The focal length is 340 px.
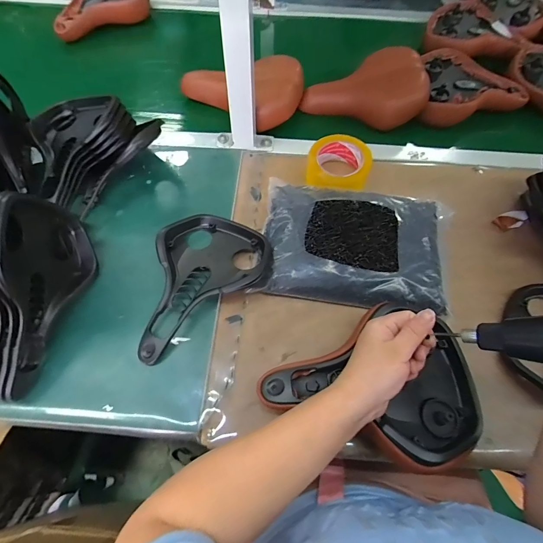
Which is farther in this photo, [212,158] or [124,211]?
[212,158]

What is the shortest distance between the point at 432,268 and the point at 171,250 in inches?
15.10

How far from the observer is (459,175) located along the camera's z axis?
584 mm

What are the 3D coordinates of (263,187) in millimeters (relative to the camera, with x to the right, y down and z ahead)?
(-15, -150, 597)

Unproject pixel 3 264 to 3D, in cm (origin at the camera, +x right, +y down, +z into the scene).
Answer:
(-27.3, -0.7, 34.2)

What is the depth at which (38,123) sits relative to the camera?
579mm

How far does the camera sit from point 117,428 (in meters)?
0.419

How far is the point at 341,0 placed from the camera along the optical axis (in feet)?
2.888

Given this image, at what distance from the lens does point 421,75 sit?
23.49 inches

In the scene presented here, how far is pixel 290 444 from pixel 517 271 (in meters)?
0.499

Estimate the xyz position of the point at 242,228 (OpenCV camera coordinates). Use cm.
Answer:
(-4.6, -6.8, 53.2)

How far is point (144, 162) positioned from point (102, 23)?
1.524ft

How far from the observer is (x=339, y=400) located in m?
0.311

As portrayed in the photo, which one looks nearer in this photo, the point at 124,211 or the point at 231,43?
the point at 231,43

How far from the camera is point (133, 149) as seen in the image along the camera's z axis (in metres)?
0.513

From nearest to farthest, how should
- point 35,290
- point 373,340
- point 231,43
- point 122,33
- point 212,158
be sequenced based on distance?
point 373,340 → point 35,290 → point 231,43 → point 212,158 → point 122,33

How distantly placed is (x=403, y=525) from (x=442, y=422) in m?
0.160

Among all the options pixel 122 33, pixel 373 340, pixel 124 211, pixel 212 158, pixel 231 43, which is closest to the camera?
pixel 373 340

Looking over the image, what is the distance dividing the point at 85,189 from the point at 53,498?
3.220 ft

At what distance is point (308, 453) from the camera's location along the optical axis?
30.2cm

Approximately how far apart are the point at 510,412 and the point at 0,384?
65.2 cm

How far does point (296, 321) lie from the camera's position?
488mm
